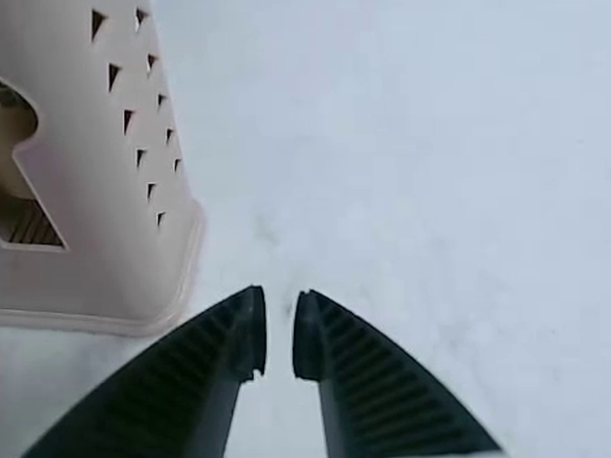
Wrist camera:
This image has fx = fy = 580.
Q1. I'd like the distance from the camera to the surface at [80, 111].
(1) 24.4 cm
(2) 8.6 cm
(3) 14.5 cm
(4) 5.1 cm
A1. 3

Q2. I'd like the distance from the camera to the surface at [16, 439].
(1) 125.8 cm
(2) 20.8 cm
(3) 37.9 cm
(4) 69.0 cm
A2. 2

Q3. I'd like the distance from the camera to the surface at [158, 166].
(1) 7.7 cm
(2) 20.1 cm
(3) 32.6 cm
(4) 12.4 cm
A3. 2

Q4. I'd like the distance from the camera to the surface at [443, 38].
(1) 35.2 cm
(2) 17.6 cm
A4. 1

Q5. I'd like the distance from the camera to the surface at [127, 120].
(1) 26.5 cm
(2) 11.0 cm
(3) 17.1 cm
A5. 3

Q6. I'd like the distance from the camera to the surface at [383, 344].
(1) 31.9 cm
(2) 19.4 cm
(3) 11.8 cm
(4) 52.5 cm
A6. 3

